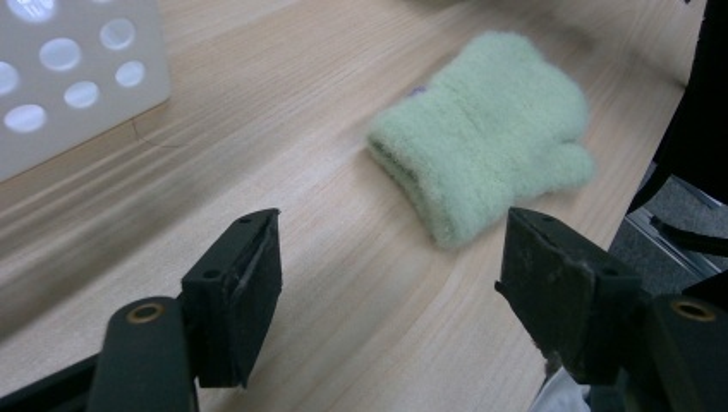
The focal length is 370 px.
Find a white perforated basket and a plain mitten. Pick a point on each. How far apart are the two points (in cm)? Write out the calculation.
White perforated basket: pixel (67, 78), depth ≈ 10.0 cm
Plain mitten: pixel (485, 155), depth ≈ 14.7 cm
Difference in the image plane ≈ 12.9 cm
Depth difference = 14.7 − 10.0 = 4.7 cm
Straight-line distance = √(difference in the image plane² + depth difference²) = √(12.9² + 4.7²) = 13.7 cm
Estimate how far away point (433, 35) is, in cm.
20.5
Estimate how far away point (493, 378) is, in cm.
12.8
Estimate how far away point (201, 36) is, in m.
0.158
